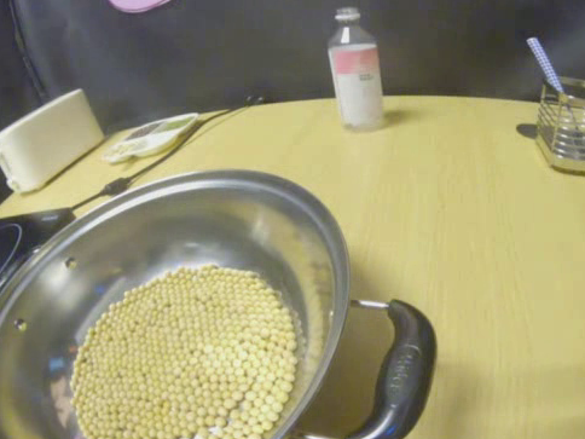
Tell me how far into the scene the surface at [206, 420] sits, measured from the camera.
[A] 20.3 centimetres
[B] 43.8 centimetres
[A]
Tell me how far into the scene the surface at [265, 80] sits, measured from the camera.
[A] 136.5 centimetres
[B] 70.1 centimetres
[B]
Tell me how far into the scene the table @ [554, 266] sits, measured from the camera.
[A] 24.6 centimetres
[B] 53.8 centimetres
[A]
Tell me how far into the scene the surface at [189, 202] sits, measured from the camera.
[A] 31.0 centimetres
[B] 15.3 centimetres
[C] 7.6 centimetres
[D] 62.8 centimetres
[A]
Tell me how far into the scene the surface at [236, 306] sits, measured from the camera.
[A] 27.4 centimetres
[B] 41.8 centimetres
[A]
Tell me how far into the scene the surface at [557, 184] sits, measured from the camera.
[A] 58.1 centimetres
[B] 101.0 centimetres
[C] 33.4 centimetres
[C]
